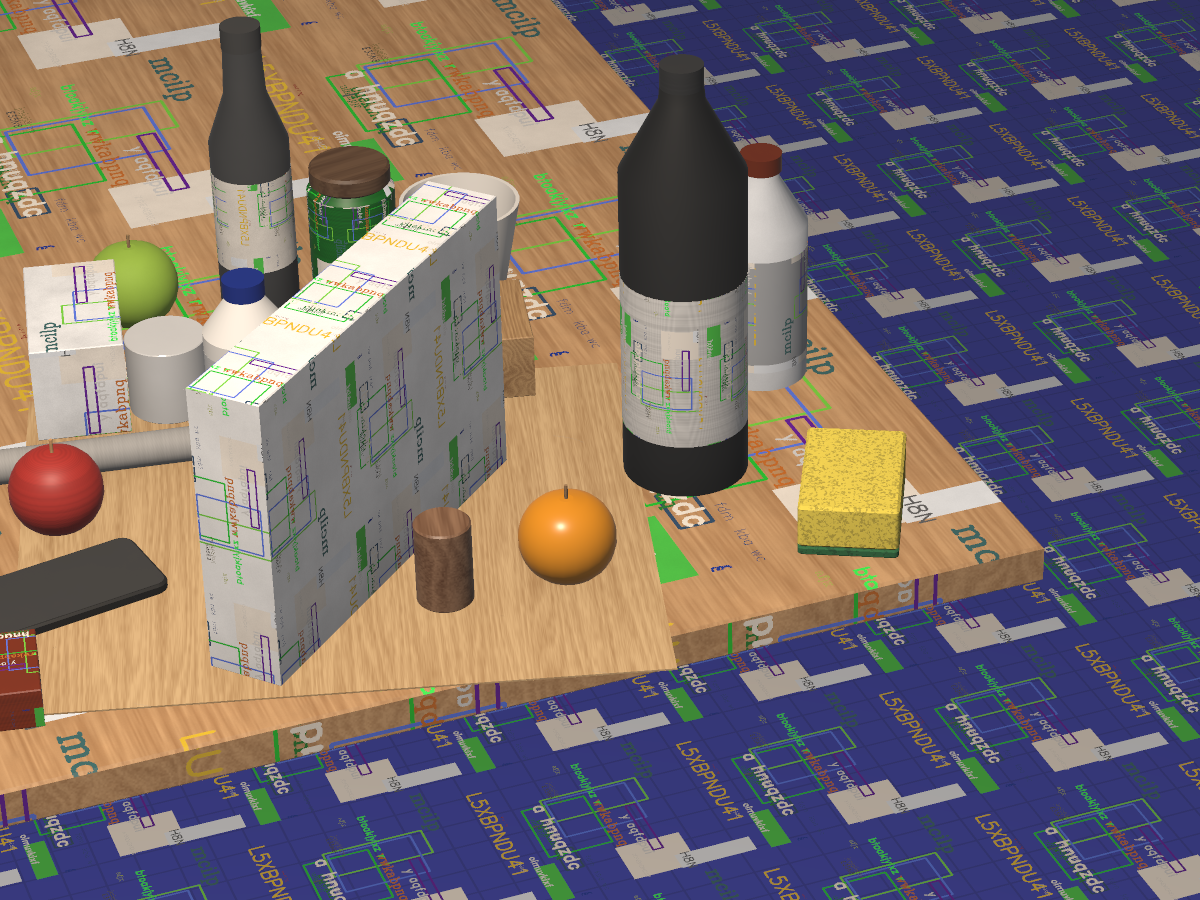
1. please estimate depth for the cylinder at (443, 559)
around 246 centimeters
2. How far from the camera would you say the box at (347, 429) is?
around 241 centimeters
3. How far from the camera would you say point (803, 305) is?
around 270 centimeters
4. What's the z-distance of the bottle at (683, 293) from the camera?
around 251 centimeters
5. How far off is point (657, 448) from whoever took this picture?
around 258 centimeters
6. Range to point (684, 614)?
around 247 centimeters
7. Now find how far the cylinder at (443, 559) is from the box at (347, 429).
around 11 centimeters
8. Depth estimate for point (330, 607), please.
around 245 centimeters
